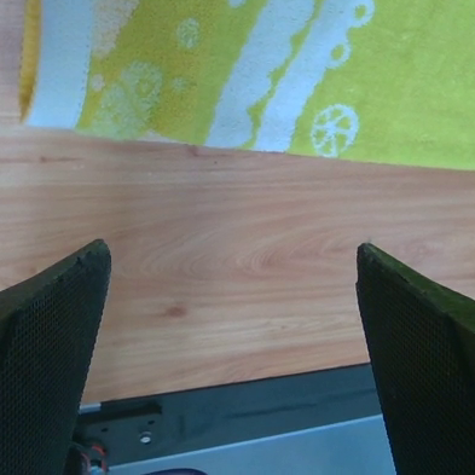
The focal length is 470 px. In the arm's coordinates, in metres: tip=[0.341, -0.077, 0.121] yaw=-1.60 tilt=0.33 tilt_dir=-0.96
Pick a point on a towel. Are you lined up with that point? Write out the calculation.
Towel: pixel (339, 27)
Going straight down, the gripper lands at: (177, 102)
Error right in the picture ≈ 0.082 m
Error up in the picture ≈ 0.028 m
Picture right, in the arm's axes = (cos(yaw), sin(yaw)) = (cos(-1.60), sin(-1.60)) = (-0.029, -1.000)
Picture up, in the arm's axes = (-sin(yaw), cos(yaw)) = (1.000, -0.029)
Move = error right × picture right + error up × picture up = 0.082 × (-0.029, -1.000) + 0.028 × (1.000, -0.029) = (0.026, -0.083) m
New position = tip + move = (0.341, -0.077) + (0.026, -0.083) = (0.367, -0.160) m
Distance to move = √(0.026² + (-0.083)²) = 0.087 m
Lined up (within 0.02 m)? 0.087 ≥ 0.02, so no
